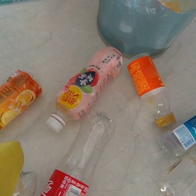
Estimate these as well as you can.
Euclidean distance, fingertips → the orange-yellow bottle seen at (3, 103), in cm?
29.7 cm

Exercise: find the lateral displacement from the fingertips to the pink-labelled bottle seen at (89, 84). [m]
Left 0.048 m

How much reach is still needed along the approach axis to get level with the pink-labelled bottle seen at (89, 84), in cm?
25.5 cm

